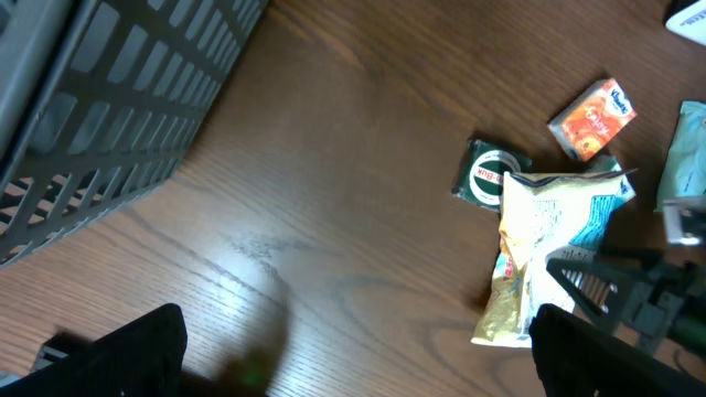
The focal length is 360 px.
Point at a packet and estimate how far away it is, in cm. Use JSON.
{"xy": [479, 183], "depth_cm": 36.3}
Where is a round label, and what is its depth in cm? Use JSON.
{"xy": [496, 161], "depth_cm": 36.1}
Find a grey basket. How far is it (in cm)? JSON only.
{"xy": [146, 53], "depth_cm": 17.3}
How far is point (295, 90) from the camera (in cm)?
36.1
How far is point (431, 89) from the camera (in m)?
0.373
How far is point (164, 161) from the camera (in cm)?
30.3
